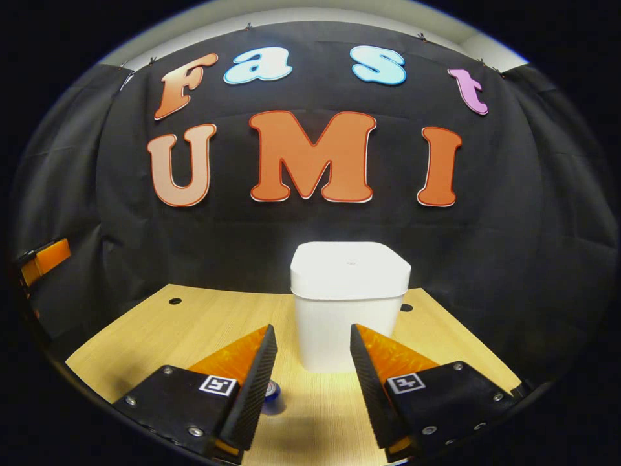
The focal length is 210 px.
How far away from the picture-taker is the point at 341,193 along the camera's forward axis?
556mm

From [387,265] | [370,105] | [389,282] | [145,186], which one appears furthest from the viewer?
[145,186]

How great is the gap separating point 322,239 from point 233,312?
372 millimetres

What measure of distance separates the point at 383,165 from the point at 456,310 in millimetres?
687

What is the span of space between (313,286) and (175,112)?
723mm

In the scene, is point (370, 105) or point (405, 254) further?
point (405, 254)

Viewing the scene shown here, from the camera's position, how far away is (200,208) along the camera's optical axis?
57.3 centimetres

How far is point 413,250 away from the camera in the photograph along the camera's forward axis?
62.5 cm

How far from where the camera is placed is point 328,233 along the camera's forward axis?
60.1cm

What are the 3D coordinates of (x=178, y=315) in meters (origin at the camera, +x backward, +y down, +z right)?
(-0.498, 0.286, -0.407)

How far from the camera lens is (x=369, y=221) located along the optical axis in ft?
1.93

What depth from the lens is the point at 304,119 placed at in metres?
0.48

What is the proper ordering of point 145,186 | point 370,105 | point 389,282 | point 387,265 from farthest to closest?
point 145,186, point 370,105, point 387,265, point 389,282

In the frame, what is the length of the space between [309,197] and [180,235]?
1.499ft

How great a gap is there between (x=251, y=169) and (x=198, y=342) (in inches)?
21.27

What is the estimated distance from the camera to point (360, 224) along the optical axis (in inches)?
23.35

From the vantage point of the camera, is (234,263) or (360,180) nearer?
(360,180)

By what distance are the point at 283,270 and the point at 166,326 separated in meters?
0.42

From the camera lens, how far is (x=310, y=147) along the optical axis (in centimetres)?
50.4

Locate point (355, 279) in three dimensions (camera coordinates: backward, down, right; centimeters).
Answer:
(-27.2, 7.1, 6.1)

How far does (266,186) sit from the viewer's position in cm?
54.6

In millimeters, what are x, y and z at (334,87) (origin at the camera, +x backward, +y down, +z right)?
(-447, -467, 69)

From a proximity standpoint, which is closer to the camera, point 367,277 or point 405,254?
point 367,277
